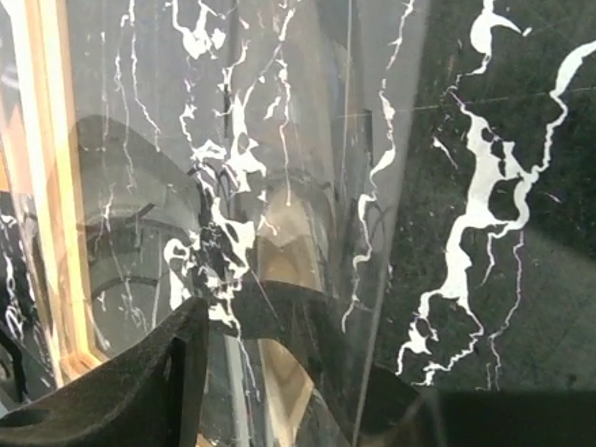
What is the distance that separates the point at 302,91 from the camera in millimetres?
212

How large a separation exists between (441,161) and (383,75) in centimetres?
3.3

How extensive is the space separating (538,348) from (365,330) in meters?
0.07

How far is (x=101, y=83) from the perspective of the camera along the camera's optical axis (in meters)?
0.29

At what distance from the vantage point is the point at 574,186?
0.534 feet

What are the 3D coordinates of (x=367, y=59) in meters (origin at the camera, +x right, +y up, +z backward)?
(0.022, 0.053, -0.191)

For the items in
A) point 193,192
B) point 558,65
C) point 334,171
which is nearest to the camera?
point 558,65

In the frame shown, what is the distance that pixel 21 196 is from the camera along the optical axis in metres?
0.39

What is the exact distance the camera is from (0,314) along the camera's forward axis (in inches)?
19.84

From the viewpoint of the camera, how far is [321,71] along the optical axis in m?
0.20

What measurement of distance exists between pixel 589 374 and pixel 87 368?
32.0 centimetres

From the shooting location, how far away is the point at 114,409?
0.247ft

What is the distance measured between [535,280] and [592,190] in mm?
33

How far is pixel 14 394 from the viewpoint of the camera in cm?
54.4

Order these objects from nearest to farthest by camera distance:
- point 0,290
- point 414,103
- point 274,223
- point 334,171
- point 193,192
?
point 414,103 → point 334,171 → point 274,223 → point 193,192 → point 0,290

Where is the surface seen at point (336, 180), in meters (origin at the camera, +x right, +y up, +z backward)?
(0.014, 0.016, -0.215)

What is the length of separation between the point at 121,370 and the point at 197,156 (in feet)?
0.58

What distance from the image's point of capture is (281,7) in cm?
20.6

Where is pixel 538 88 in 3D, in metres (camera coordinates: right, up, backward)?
(0.064, 0.036, -0.161)

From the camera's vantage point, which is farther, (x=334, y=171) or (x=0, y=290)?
(x=0, y=290)

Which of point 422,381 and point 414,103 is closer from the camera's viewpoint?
point 414,103

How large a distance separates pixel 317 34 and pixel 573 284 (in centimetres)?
11.3

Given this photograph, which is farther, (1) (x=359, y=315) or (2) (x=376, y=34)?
(1) (x=359, y=315)
